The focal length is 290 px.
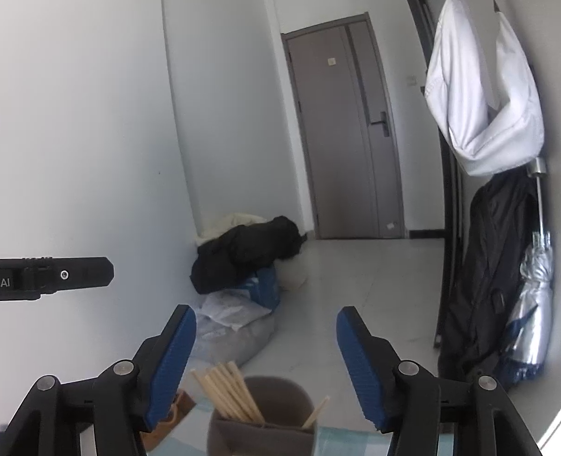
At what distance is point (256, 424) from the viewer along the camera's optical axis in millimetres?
233

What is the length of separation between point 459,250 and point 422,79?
167.4cm

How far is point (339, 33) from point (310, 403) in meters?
2.71

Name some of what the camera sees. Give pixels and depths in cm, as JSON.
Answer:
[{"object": "holder", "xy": [264, 443], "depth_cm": 22.7}, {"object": "chopsticks", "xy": [230, 392], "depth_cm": 25.5}]

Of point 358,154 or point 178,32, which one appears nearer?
point 178,32

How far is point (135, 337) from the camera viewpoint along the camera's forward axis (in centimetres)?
103.8

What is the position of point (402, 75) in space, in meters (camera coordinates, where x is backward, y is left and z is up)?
(-1.975, -1.026, 1.266)

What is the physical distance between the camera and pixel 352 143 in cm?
237.7

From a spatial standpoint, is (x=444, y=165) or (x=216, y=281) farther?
(x=216, y=281)

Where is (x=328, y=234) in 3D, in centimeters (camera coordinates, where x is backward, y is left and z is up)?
(-274.1, -46.4, -5.7)

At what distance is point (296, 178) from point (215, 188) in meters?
1.17

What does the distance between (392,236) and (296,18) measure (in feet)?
7.39

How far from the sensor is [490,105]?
33.7 centimetres

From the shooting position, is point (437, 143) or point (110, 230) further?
point (437, 143)

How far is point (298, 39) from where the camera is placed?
2265mm

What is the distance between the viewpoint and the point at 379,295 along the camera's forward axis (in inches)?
60.28

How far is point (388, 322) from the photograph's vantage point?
126.2 centimetres

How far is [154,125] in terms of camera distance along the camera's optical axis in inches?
46.18
